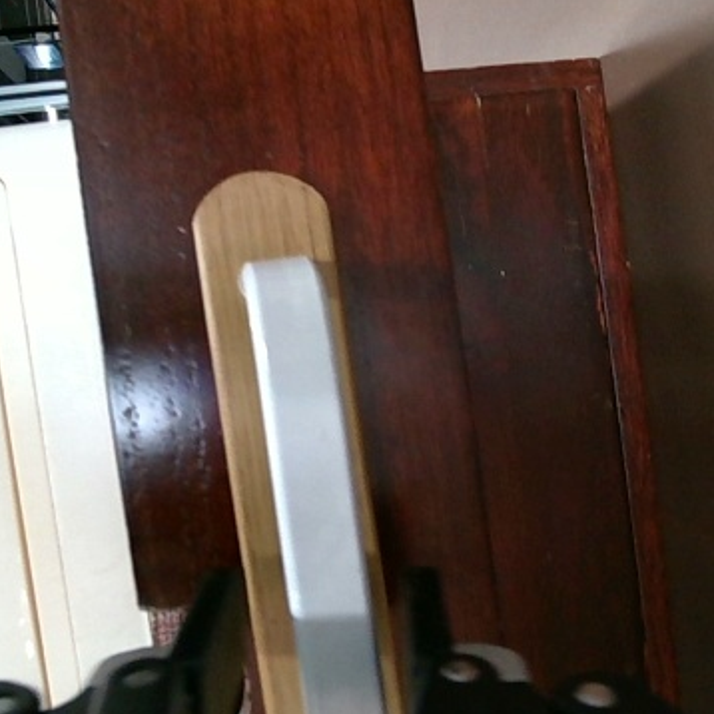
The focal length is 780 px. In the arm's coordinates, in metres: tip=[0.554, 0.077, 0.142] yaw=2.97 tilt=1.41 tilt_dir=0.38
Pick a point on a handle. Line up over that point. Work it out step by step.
Handle: at (304, 471)
Where the gripper would land: (311, 569)
Gap right in the picture ≈ 0.004 m
Gap up in the picture ≈ 0.037 m
Picture right, in the arm's axes = (cos(yaw), sin(yaw)) = (cos(2.97), sin(2.97)) = (-0.985, 0.171)
Picture up, in the arm's axes = (-sin(yaw), cos(yaw)) = (-0.171, -0.985)
Move = gap right × picture right + gap up × picture up = 0.004 × (-0.985, 0.171) + 0.037 × (-0.171, -0.985) = (-0.010, -0.036) m
New position = tip + move = (0.554, 0.077) + (-0.010, -0.036) = (0.544, 0.041) m
Distance to move = √((-0.010)² + (-0.036)²) = 0.037 m
Already lined up (within 0.02 m)? 0.037 ≥ 0.02, so no
